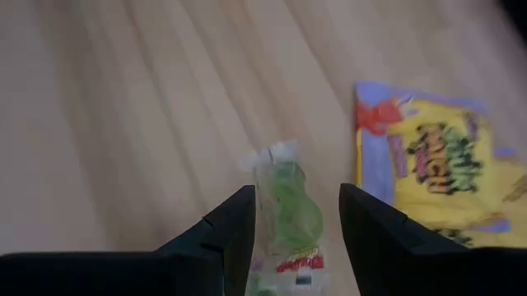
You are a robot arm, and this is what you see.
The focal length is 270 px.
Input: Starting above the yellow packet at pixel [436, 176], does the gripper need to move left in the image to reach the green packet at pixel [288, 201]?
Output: Yes
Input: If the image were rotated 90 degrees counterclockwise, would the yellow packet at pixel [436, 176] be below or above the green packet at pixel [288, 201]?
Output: Above
